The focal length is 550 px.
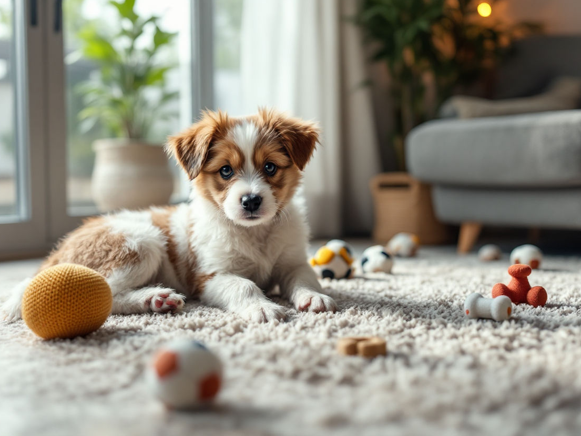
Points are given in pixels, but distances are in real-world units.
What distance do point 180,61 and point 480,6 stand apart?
2.51 m

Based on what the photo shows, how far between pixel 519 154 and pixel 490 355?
6.16 ft

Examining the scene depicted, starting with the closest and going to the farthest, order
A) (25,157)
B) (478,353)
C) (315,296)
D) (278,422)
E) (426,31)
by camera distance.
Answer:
1. (278,422)
2. (478,353)
3. (315,296)
4. (25,157)
5. (426,31)

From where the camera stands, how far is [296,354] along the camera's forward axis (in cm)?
117

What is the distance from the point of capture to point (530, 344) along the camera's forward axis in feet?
4.09

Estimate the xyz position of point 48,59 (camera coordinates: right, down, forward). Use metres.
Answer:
(-1.42, -0.93, 3.27)

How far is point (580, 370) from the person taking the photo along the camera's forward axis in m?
1.06

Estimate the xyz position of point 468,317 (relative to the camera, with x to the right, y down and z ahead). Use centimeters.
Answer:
(49, 27, 151)

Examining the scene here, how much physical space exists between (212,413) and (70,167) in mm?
3297

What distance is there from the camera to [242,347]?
4.11ft

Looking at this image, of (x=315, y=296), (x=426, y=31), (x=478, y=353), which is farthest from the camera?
(x=426, y=31)

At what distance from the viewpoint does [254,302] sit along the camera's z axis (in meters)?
1.60

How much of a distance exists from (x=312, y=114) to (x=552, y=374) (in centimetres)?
326

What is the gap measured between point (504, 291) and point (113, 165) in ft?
8.47

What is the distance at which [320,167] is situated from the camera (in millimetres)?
4185

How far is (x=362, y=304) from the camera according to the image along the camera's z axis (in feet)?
5.62

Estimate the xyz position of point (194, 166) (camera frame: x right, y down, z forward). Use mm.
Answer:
(-314, -167, 1822)

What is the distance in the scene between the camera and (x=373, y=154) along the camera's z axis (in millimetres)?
4424

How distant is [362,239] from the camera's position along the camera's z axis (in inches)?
168

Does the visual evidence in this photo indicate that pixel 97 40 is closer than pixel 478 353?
No

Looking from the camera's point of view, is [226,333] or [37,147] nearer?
[226,333]

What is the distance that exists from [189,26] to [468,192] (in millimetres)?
2403

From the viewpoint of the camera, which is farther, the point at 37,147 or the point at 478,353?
the point at 37,147
